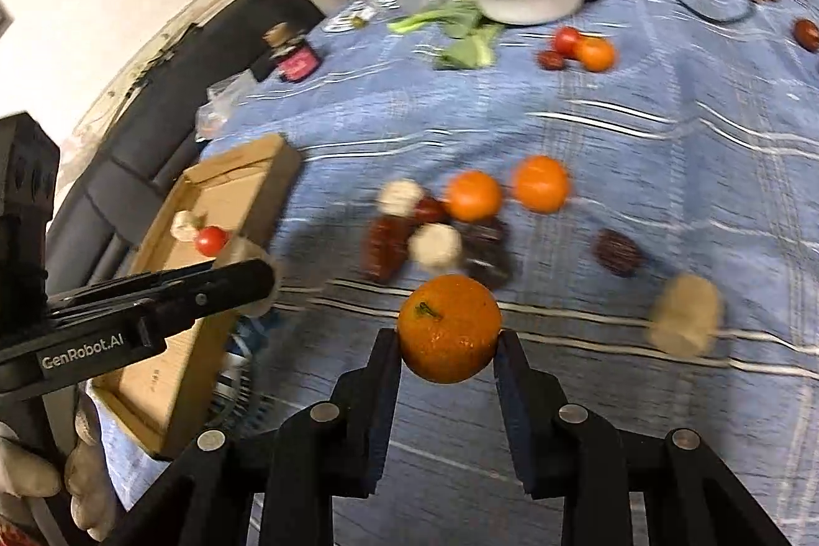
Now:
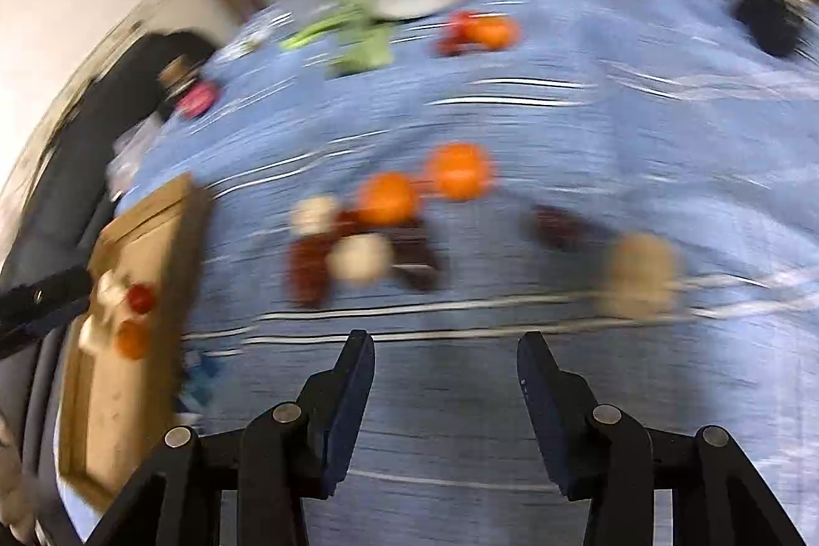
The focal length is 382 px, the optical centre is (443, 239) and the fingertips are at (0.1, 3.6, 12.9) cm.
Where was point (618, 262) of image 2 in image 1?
[668, 298]
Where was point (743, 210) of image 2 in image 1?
[793, 273]
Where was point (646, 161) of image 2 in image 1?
[713, 206]
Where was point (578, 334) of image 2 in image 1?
[612, 356]
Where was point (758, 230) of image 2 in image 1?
[802, 295]
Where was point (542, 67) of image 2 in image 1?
[635, 97]
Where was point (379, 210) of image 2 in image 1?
[462, 204]
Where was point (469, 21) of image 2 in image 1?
[572, 37]
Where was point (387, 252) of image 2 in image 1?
[461, 245]
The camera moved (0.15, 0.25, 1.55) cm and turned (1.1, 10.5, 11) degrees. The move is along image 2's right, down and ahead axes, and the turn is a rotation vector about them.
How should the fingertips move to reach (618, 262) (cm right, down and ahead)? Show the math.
Match in image 1: (668, 298)
Lens distortion: too large to triangulate
Depth by eye ≈ 16.9 cm
Right of the camera ≈ 8.4 cm
Down from the camera ≈ 1.1 cm
From the fingertips = (right, down, depth) - fingertips = (8.4, 1.1, 16.9) - (0.1, 3.6, 12.9) = (8.3, -2.5, 4.0) cm
If I closed now, would that point be between the fingertips? no
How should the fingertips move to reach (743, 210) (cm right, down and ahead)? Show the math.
Match in image 1: (793, 273)
Lens distortion: too large to triangulate
Depth by eye ≈ 14.8 cm
Right of the camera ≈ 15.1 cm
Down from the camera ≈ -1.5 cm
From the fingertips = (right, down, depth) - fingertips = (15.1, -1.5, 14.8) - (0.1, 3.6, 12.9) = (15.0, -5.1, 1.9) cm
If I closed now, would that point be between the fingertips? no
